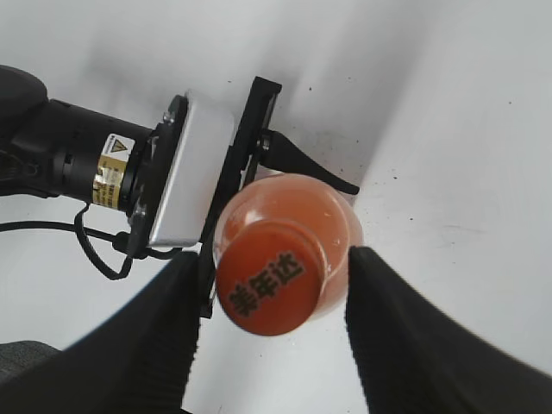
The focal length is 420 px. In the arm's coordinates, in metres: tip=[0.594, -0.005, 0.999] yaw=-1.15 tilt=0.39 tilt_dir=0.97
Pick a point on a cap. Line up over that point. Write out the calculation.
Cap: at (269, 278)
Spot straight below the gripper: (273, 280)
Offset right in the picture: about 0.002 m
Offset up in the picture: about 0.004 m
Picture right, in the arm's axes = (cos(yaw), sin(yaw)) = (cos(-1.15), sin(-1.15)) = (0.408, -0.913)
Picture up, in the arm's axes = (-sin(yaw), cos(yaw)) = (0.913, 0.408)
Move = offset right * picture right + offset up * picture up = 0.002 * (0.408, -0.913) + 0.004 * (0.913, 0.408) = (0.004, 0.000) m
New position = tip + move = (0.594, -0.005) + (0.004, 0.000) = (0.598, -0.005) m
Distance to move = sqrt(0.004^2 + 0.000^2) = 0.004 m
Lined up already (within 0.02 m)? 0.004 < 0.02, so yes
